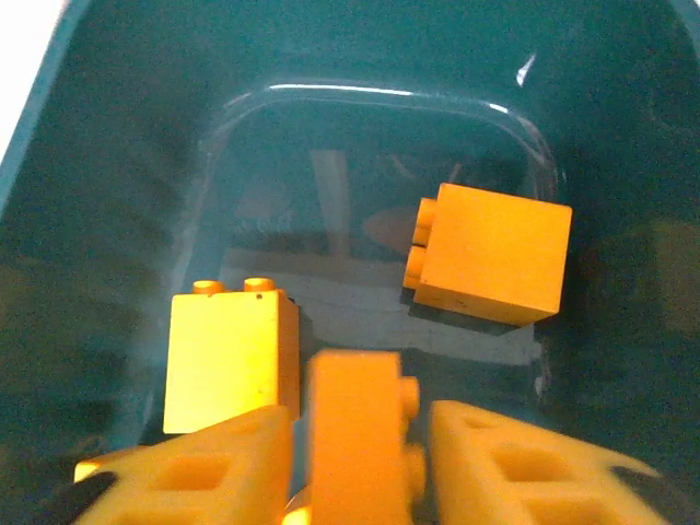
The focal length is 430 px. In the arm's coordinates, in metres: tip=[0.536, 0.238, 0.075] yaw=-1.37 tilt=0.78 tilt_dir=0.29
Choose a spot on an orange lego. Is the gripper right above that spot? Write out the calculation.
Orange lego: at (356, 432)
Going straight down, the gripper lands at: (359, 426)
Offset right in the picture: about 0.000 m
Offset up in the picture: about -0.001 m
Picture right, in the arm's axes = (cos(yaw), sin(yaw)) = (cos(-1.37), sin(-1.37)) = (0.199, -0.980)
Picture up, in the arm's axes = (-sin(yaw), cos(yaw)) = (0.980, 0.199)
Move = offset right * picture right + offset up * picture up = 0.000 * (0.199, -0.980) + (-0.001) * (0.980, 0.199) = (-0.001, 0.000) m
Goal = tip + move = (0.536, 0.238) + (-0.001, 0.000) = (0.535, 0.238) m
Distance to move = sqrt((-0.001)^2 + 0.000^2) = 0.001 m
Lined up (within 0.02 m)? 0.001 < 0.02, so yes
